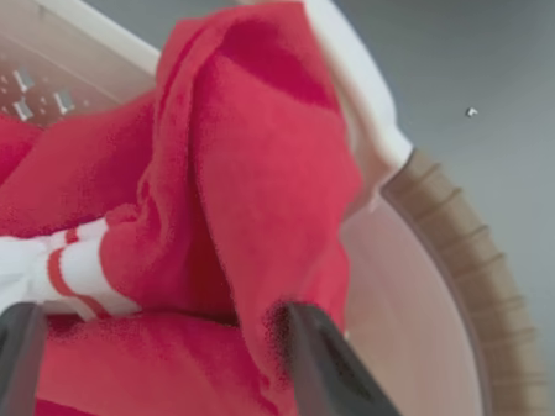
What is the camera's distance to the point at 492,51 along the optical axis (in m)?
0.373

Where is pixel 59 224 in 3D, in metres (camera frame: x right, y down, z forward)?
(-0.053, 0.004, 0.143)

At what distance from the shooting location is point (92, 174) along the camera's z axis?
14.1 cm

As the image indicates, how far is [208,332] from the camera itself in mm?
132

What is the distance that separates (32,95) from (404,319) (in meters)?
0.118

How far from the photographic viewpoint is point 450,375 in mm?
135

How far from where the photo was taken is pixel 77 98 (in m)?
0.163

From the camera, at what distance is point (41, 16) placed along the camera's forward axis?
0.484 ft

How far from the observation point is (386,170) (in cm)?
12.5

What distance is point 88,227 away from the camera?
13.7 cm

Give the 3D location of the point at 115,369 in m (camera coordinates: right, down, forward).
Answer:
(-0.037, 0.038, 0.133)

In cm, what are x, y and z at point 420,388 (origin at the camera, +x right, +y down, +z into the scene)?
(3.3, 4.2, 14.3)

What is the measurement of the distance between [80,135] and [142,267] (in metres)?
0.039

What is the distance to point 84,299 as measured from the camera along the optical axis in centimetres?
13.6

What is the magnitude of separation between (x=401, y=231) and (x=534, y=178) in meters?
0.250

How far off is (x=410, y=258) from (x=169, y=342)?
0.056 m
